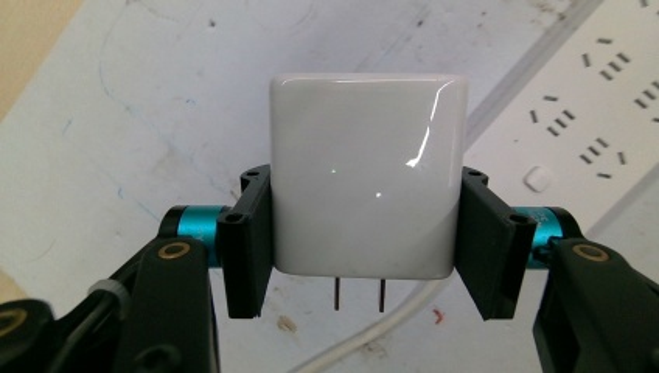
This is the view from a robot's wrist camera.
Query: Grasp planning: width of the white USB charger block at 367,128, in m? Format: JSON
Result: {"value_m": 0.049}
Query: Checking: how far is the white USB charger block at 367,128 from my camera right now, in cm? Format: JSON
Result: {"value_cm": 8.6}
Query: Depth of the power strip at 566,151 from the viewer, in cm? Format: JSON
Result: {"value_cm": 19.9}
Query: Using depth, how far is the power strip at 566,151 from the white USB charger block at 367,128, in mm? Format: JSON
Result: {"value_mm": 173}
